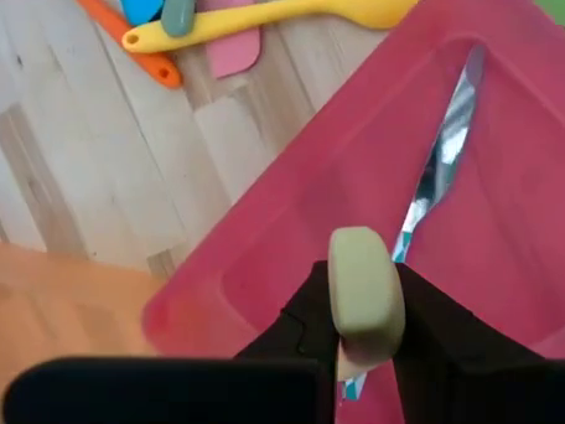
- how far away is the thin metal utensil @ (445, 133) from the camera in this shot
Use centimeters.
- It's about 21.6 cm away.
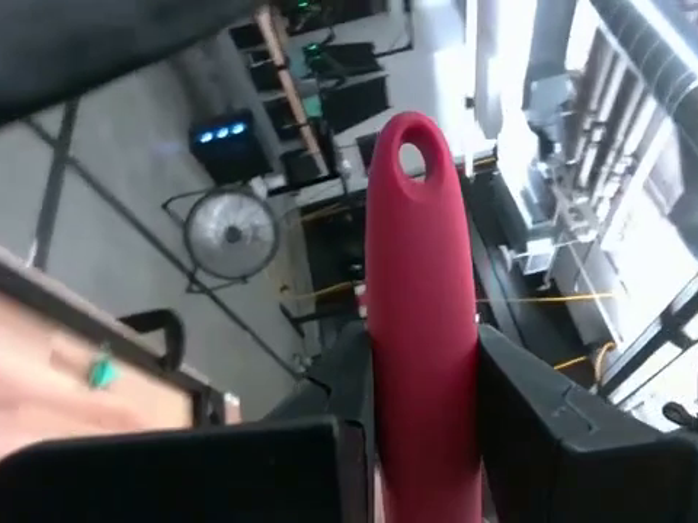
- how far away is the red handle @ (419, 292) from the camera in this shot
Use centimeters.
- It's about 9.5 cm away.
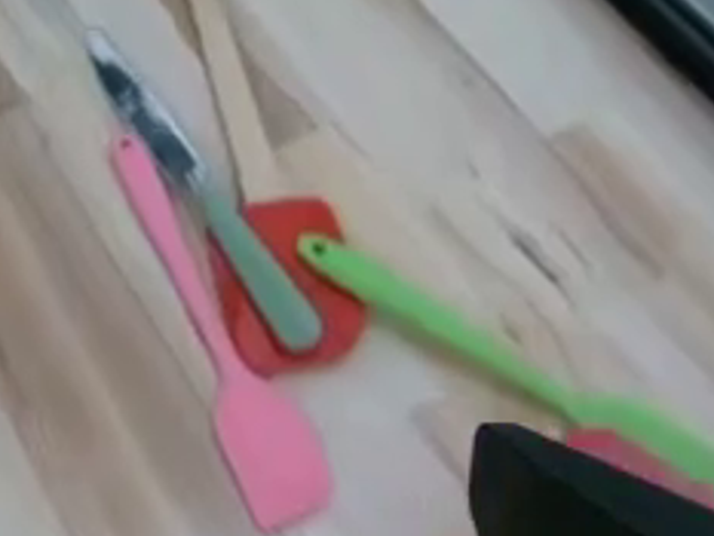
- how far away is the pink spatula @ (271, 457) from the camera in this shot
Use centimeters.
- It's about 41.9 cm away.
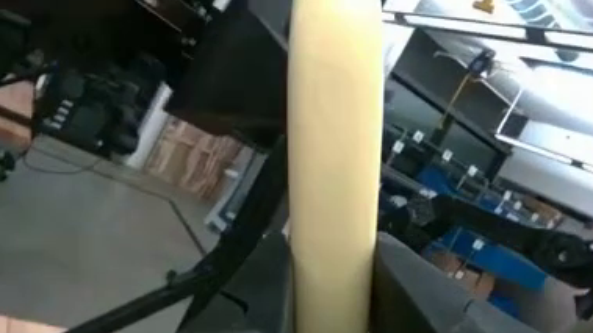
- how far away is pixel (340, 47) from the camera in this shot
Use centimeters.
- It's about 8.4 cm away.
